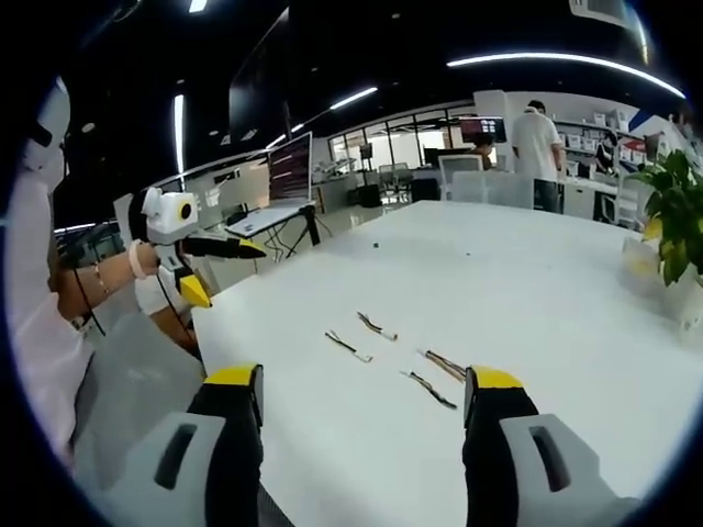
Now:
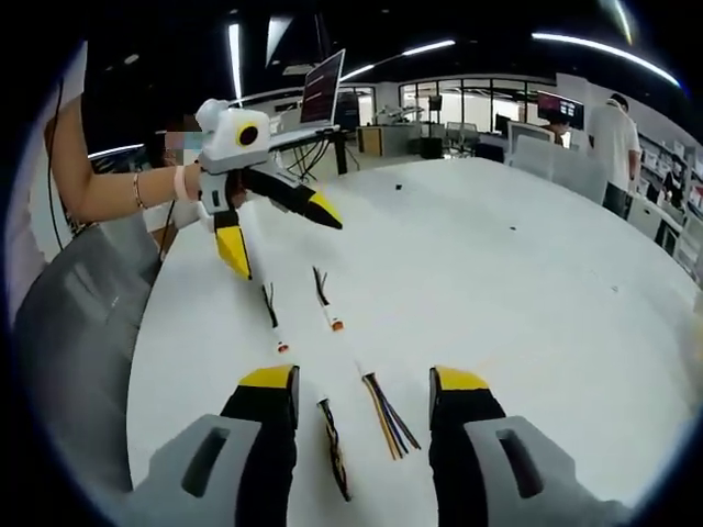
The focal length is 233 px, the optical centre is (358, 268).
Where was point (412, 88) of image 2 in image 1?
[340, 139]
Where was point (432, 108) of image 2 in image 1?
[363, 156]
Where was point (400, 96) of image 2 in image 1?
[330, 149]
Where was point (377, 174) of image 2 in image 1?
[345, 237]
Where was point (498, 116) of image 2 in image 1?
[425, 150]
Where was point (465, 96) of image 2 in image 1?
[391, 136]
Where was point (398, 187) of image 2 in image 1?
[375, 245]
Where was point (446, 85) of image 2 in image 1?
[372, 129]
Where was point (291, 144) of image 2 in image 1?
[274, 224]
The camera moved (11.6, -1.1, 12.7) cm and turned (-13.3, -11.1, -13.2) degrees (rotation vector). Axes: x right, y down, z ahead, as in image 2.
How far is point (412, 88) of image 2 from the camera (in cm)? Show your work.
In image 1: (340, 139)
Lens distortion: too large to triangulate
Depth ≈ 474.4 cm
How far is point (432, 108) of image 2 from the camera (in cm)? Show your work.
In image 1: (363, 156)
Lens distortion: too large to triangulate
Depth ≈ 355.2 cm
